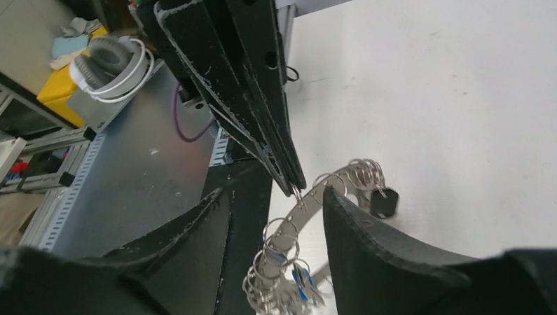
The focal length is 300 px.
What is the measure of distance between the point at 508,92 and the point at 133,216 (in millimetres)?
603

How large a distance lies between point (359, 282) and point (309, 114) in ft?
1.411

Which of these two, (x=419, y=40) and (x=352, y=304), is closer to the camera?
(x=352, y=304)

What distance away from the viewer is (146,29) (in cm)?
14.0

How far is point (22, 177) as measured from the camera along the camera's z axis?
760 millimetres

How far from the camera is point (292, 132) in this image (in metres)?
0.489

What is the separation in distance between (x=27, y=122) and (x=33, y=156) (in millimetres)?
2200

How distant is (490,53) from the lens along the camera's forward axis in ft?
1.386

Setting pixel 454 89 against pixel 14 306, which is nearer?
pixel 14 306

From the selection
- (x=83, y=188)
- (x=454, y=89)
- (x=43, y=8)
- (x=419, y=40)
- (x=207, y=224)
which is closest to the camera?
(x=207, y=224)

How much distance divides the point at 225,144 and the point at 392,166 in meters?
0.283

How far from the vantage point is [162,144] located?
0.611 metres

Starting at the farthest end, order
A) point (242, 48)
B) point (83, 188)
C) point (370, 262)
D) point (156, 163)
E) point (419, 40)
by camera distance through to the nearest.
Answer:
point (83, 188) → point (156, 163) → point (419, 40) → point (242, 48) → point (370, 262)

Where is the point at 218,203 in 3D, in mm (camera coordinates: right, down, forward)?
(-24, 18, 120)

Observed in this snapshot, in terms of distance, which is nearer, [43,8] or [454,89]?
[454,89]

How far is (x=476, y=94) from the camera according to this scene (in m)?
0.398

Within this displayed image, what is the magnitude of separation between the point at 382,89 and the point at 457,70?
4.08 inches

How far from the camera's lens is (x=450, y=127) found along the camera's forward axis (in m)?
0.389

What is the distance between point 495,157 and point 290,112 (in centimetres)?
29.6

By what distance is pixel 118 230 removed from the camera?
20.96 inches

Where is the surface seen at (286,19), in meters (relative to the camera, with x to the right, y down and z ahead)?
(0.018, -0.305, 0.665)

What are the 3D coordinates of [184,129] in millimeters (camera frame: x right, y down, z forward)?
(-189, -56, 608)

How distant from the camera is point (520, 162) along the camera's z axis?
1.097ft
